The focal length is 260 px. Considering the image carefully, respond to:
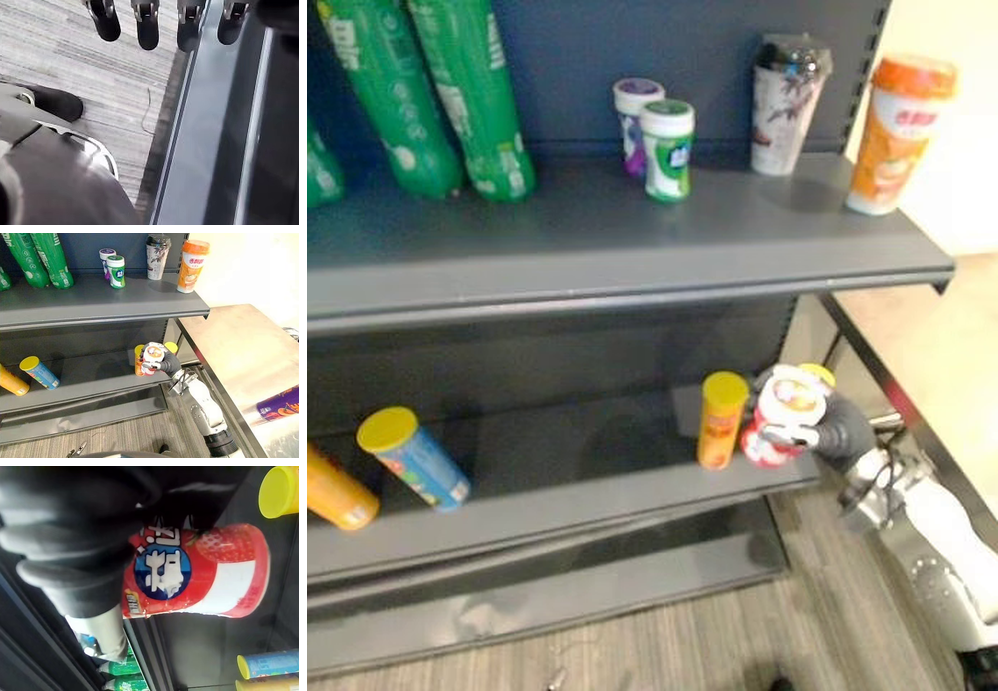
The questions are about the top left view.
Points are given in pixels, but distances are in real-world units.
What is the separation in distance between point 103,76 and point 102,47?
0.062 metres

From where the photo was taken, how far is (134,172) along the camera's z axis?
613mm

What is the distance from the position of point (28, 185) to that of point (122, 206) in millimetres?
52

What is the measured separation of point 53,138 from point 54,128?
2.1cm

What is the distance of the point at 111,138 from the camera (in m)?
0.602

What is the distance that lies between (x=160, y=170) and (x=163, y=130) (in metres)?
0.153

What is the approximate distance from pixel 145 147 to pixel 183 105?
0.165 meters

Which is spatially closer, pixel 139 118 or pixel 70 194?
pixel 70 194

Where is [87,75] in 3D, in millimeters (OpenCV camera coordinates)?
(-132, -80, 591)

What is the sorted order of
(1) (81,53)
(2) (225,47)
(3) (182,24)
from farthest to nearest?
(1) (81,53)
(2) (225,47)
(3) (182,24)

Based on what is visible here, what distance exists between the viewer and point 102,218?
0.419 ft

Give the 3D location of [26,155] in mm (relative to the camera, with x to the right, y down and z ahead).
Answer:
(-57, 20, 133)

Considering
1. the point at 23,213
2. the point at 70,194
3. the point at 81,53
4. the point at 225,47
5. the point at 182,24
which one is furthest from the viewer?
the point at 81,53

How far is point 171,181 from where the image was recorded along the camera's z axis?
1.615 ft

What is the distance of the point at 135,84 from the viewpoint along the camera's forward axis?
2.035ft

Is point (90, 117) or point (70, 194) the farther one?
point (90, 117)

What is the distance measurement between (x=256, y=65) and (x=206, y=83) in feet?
0.423

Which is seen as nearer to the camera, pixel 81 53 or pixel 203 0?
pixel 203 0

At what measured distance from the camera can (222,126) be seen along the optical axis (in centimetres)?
52.7

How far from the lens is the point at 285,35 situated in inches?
2.83

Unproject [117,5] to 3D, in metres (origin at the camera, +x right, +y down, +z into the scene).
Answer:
(-0.070, -0.241, 0.610)

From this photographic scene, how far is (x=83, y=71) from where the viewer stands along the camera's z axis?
58.9 cm

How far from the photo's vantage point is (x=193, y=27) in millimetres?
149
